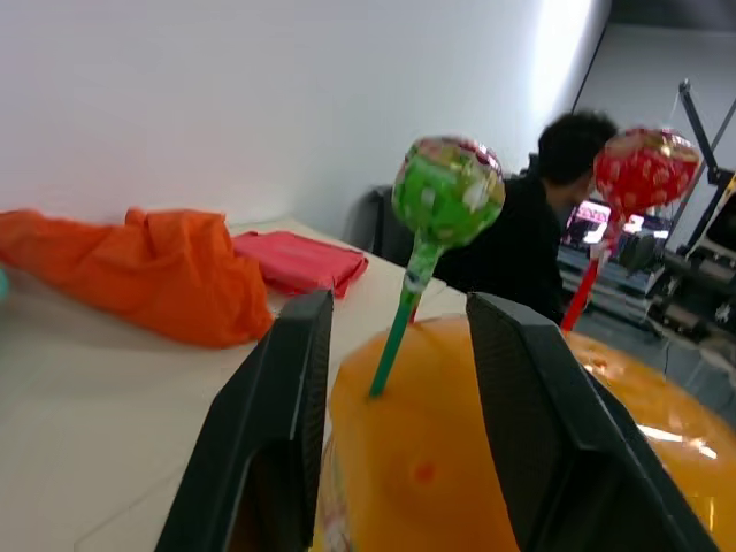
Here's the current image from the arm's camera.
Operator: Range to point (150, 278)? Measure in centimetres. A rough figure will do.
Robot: In this image, the depth of point (150, 278) is roughly 42 cm.
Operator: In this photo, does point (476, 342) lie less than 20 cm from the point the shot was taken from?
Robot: Yes
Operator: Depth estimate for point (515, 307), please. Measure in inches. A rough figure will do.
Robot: From where the picture was taken, point (515, 307) is about 4 in away.
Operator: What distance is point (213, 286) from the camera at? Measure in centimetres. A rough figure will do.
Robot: The z-distance from the camera to point (213, 286) is 43 cm.
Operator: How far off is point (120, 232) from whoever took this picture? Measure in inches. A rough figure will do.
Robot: Seen from the camera, point (120, 232) lies at a depth of 18 in.
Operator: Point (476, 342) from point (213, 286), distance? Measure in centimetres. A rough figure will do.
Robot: The segment joining point (476, 342) and point (213, 286) has a length of 37 cm.
